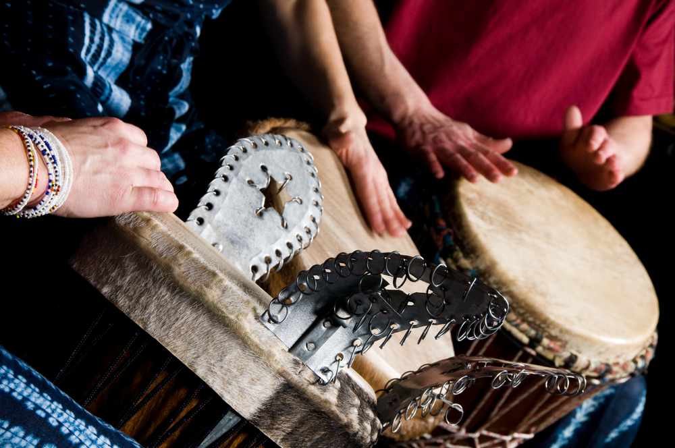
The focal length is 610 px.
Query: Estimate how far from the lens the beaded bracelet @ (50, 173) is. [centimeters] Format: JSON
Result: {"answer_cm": 49.7}
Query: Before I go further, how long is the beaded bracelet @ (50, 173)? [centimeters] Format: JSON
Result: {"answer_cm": 6.4}
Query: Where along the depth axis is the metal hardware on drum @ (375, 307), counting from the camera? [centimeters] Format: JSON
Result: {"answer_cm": 48.6}
